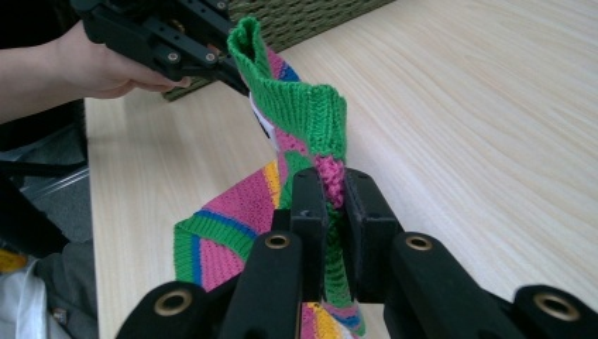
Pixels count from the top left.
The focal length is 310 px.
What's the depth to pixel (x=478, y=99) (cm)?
about 29.1 cm
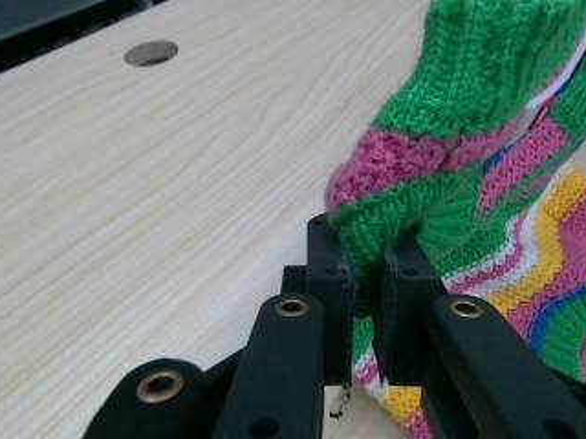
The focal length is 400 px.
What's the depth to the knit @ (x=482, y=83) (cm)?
about 7.8 cm
